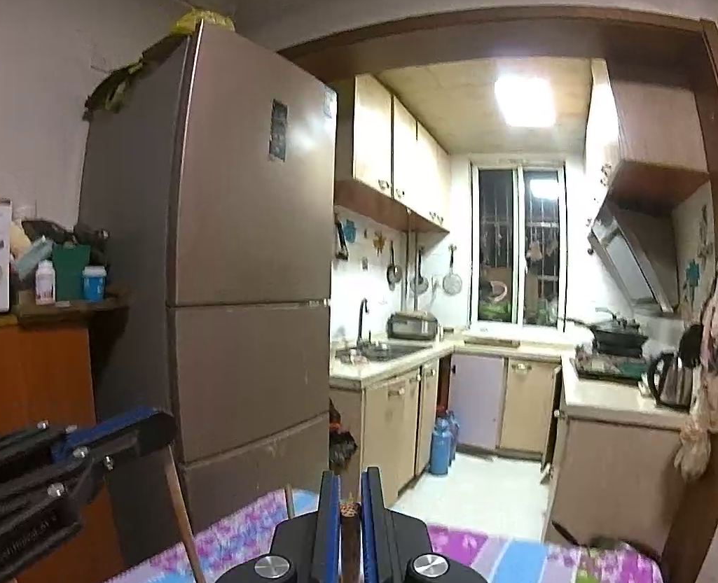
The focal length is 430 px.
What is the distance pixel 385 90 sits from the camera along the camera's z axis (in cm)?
224.7

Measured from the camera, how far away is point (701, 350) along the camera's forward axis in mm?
1011

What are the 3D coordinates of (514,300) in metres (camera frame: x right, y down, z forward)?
(1.258, 0.043, 3.358)

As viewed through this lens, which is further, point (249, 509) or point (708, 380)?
point (708, 380)

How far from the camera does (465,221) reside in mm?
3421

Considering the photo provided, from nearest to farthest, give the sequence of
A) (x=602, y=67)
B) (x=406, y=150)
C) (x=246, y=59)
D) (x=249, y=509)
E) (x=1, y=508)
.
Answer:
(x=1, y=508) → (x=249, y=509) → (x=246, y=59) → (x=602, y=67) → (x=406, y=150)

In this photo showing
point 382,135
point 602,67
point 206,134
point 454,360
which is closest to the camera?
point 206,134

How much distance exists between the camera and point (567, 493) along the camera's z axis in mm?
1317

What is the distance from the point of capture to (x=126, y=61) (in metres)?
1.25

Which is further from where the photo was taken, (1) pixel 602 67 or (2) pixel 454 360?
(2) pixel 454 360

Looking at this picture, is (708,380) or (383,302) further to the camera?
(383,302)

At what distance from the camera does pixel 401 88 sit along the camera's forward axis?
2.31m

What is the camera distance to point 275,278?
3.581 ft

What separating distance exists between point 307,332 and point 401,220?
1.94 meters

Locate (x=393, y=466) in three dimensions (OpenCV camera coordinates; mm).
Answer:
(175, 863, 2016)

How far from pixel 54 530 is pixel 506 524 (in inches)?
88.04

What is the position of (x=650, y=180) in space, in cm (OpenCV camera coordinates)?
(114.9, -49.6, 140.4)

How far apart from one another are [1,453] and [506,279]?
352.8 centimetres

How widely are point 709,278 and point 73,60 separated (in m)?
2.34

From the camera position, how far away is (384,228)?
3207 mm

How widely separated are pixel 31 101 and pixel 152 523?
1308 millimetres

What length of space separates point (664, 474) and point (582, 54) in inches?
60.63

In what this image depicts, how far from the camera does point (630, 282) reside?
2147mm
